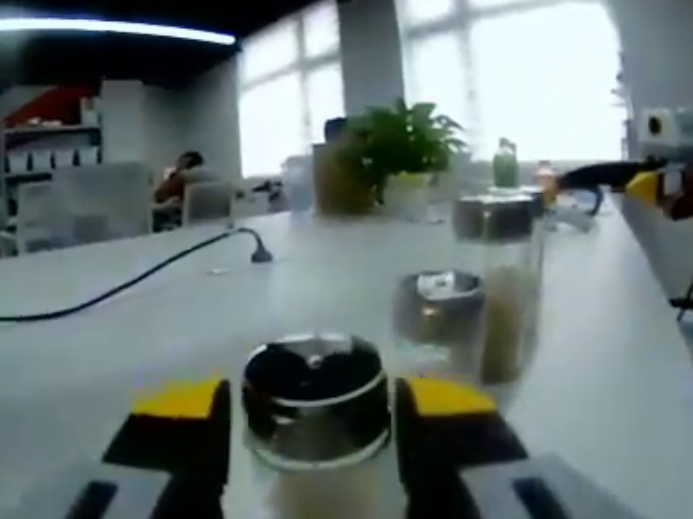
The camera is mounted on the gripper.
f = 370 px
With y measured downward from the top of the image, whose center has the higher y number, the long light strip near (81, 24) or the potted plant near (402, 145)? -> The potted plant.
If the long light strip near (81, 24) had been mistakenly moved to exactly where the potted plant near (402, 145) is, which way would it need to go back in the image, right or left? -> Left.
If one person said the long light strip near (81, 24) is left of the potted plant near (402, 145) and another said the potted plant near (402, 145) is left of the long light strip near (81, 24), which claim would be right, the first claim or the second claim? -> The first claim.
